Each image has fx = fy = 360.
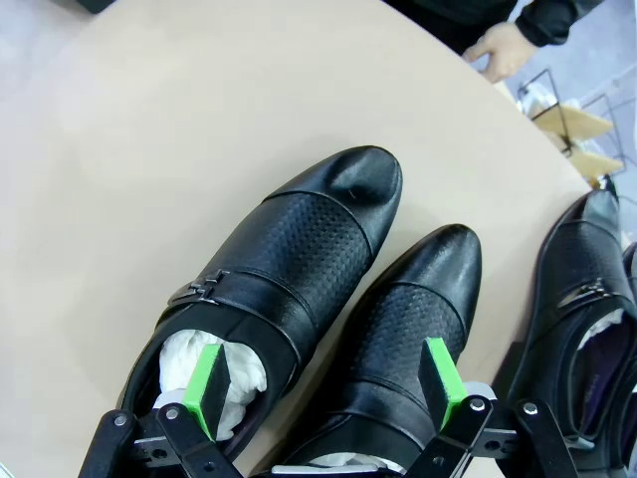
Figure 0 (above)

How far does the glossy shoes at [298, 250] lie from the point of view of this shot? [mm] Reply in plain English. Around 201mm.
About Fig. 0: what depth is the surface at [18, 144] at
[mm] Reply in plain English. It's 235mm away.
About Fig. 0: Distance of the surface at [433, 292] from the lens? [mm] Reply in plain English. Roughly 228mm from the viewpoint.
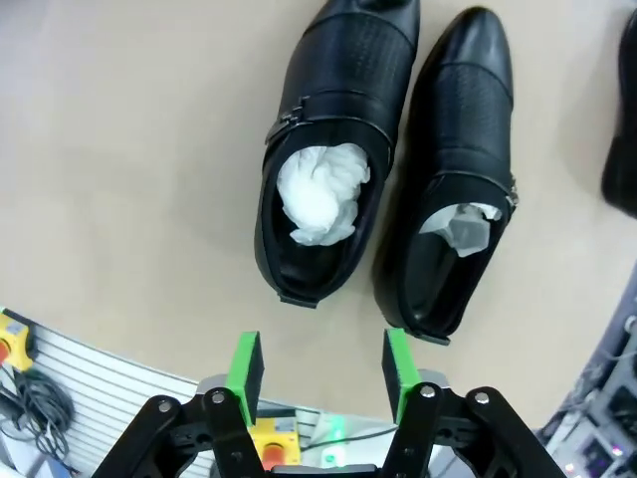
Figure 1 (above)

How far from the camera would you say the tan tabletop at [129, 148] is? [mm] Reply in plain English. That's 277mm.
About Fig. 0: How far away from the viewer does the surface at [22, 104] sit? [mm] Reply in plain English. Around 239mm.
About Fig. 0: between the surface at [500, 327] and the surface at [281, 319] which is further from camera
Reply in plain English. The surface at [500, 327] is further away.
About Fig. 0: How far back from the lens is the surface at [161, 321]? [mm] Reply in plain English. Its depth is about 186mm.
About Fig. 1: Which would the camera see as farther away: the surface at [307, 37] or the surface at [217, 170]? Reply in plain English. My answer is the surface at [217, 170].
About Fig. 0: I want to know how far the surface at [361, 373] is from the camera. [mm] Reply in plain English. Its depth is about 193mm.
